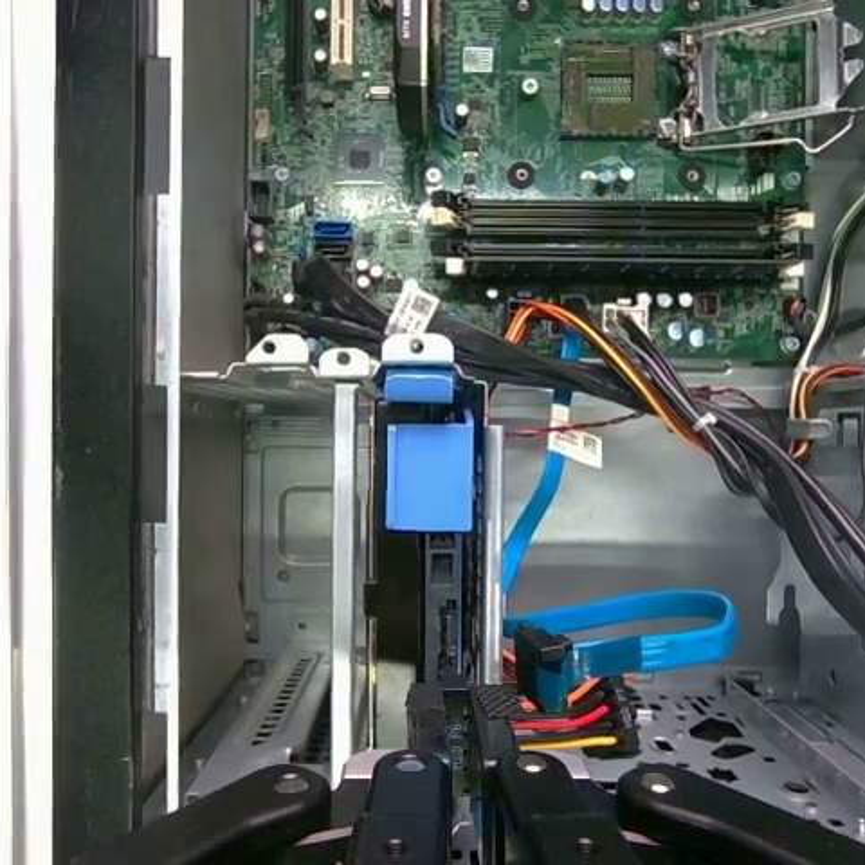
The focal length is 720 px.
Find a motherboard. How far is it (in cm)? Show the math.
Pixel: (474, 152)
Edge pixels: (251, 176), (804, 182)
Size in pixels = sqrt((804 - 251)^2 + (182 - 176)^2) = 553 px
Real size ≈ 24.4 cm
Distance from the camera = focal length * real size / size in pixels = 720 * 24.4 / 553 = 31.8 cm
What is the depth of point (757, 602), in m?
0.332
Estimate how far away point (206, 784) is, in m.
0.197
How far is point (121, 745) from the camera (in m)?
0.161
